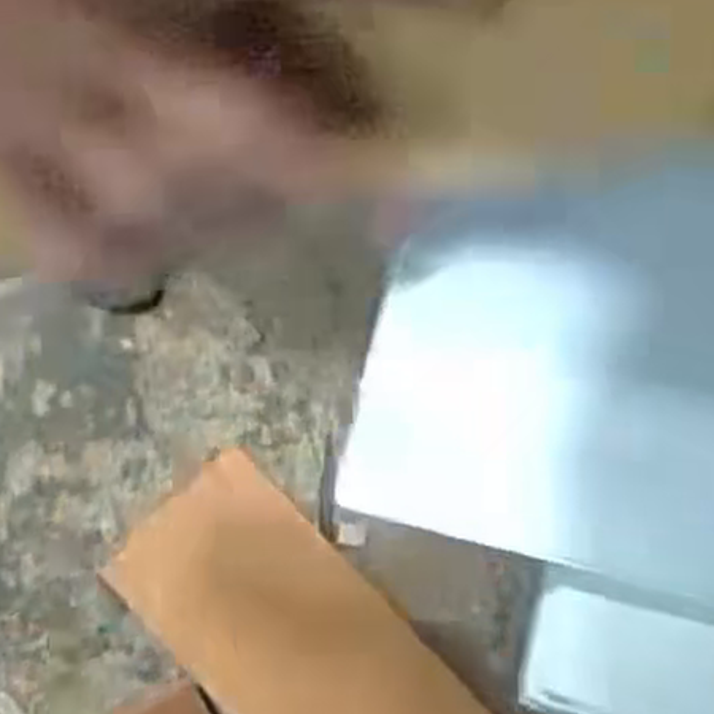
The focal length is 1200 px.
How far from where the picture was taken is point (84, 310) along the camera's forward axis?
45.80 inches

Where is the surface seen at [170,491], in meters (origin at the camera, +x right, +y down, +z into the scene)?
(-0.177, 0.127, 1.139)

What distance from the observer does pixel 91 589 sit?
1120mm

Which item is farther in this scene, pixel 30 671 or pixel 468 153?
pixel 30 671

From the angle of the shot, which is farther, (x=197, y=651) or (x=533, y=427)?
(x=197, y=651)

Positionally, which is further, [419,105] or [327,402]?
[327,402]

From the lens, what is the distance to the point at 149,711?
1.096 meters

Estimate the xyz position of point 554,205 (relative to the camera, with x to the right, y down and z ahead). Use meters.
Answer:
(0.048, -0.037, 0.292)

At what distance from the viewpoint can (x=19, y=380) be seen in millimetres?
1157

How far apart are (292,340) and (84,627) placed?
331 mm

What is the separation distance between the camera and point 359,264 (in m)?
1.168

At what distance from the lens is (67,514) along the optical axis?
113.7 centimetres

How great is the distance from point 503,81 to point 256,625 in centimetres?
89.7

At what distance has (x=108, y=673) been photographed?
110.5 cm

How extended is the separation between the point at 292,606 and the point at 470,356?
2.826ft

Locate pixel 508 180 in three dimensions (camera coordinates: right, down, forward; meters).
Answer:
(0.037, -0.043, 0.293)

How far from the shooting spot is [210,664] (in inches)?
43.49

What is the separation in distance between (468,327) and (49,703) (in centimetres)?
91.8

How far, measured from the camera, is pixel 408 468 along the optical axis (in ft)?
0.987

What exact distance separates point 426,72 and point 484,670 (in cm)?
89.4

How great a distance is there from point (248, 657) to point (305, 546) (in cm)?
11.3
